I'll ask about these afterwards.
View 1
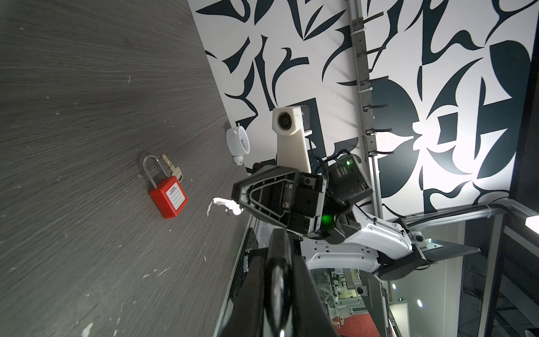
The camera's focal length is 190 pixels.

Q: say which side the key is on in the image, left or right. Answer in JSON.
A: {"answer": "left"}
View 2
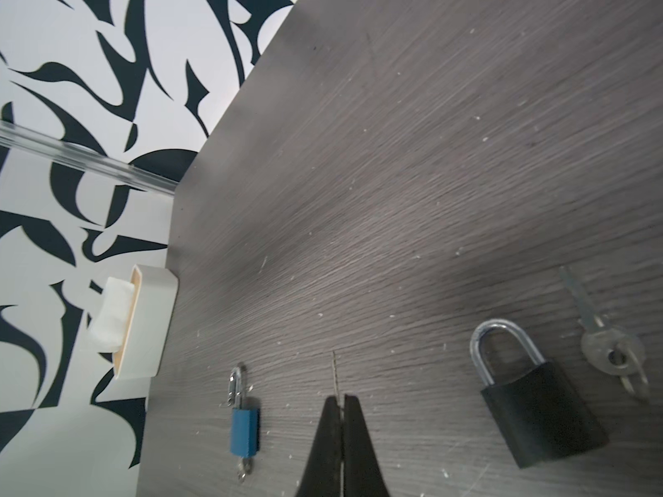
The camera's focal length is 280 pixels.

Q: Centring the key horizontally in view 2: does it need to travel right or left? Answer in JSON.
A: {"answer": "left"}
